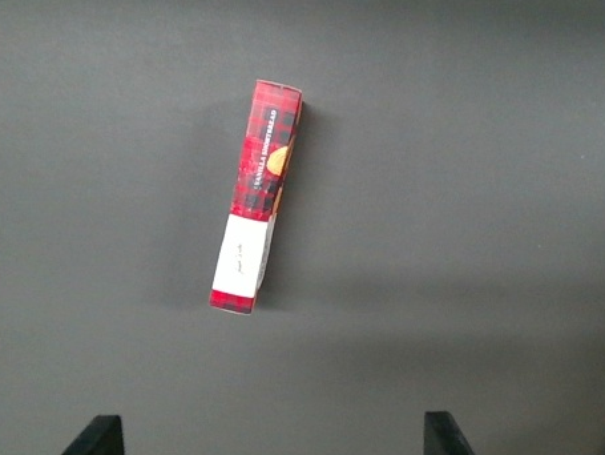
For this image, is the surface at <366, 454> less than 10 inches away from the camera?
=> no
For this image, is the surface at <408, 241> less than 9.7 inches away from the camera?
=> no
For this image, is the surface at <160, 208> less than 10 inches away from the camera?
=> no
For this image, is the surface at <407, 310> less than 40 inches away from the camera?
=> yes
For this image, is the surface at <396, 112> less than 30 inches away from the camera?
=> yes
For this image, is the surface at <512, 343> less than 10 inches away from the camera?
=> no
